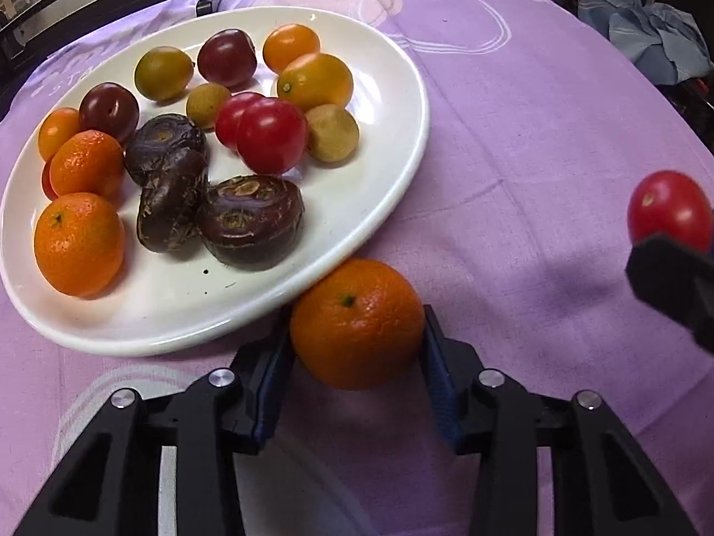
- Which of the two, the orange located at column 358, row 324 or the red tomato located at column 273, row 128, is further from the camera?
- the red tomato
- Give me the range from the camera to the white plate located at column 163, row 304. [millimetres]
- 118mm
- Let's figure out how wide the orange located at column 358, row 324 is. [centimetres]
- 4.2cm
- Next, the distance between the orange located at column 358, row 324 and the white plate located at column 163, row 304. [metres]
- 0.083m
